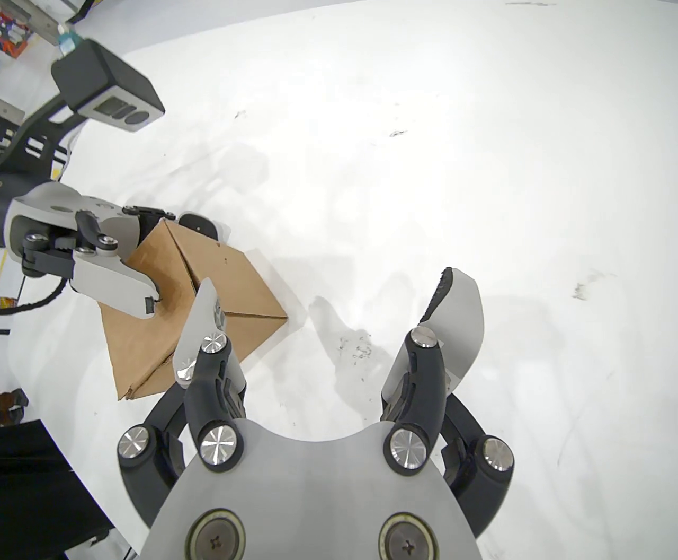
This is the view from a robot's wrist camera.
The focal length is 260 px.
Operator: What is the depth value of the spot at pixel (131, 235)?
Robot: ~19.2 cm
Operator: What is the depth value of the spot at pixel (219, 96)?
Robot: ~28.8 cm
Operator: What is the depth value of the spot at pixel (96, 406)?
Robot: ~28.1 cm
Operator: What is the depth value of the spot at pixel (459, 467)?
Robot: ~6.9 cm
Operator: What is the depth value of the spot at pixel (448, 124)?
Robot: ~18.0 cm
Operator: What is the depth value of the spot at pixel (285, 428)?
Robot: ~18.9 cm
